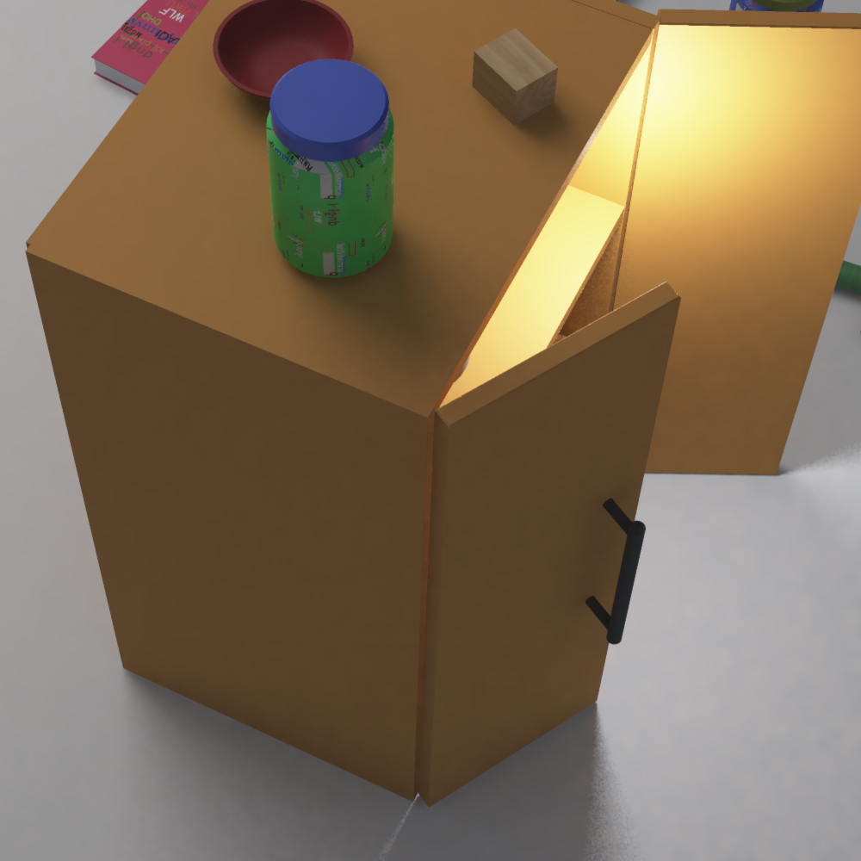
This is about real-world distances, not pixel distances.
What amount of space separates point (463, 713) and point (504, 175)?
427 millimetres

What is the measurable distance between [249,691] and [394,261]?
1.584 ft

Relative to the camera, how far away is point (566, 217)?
140.9cm

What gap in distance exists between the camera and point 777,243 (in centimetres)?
145.6

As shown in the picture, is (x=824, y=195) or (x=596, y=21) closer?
(x=596, y=21)

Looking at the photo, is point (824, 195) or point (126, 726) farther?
point (126, 726)

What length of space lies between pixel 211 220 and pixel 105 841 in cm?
57.0

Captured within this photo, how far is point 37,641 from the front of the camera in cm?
162.1

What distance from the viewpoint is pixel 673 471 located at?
171.6cm

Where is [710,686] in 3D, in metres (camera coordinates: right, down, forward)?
(0.223, 0.204, 1.612)

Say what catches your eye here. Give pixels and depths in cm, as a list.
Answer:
- bowl (277,41): 125.2 cm

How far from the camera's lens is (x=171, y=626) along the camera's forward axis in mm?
1498

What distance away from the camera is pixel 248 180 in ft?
3.922

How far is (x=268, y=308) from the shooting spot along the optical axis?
114.4cm

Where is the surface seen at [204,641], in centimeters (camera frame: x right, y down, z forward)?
(-16.7, 15.5, 149.1)

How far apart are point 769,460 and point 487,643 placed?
42.8cm

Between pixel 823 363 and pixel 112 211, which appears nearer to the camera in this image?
pixel 112 211

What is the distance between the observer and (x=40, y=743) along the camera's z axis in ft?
5.159
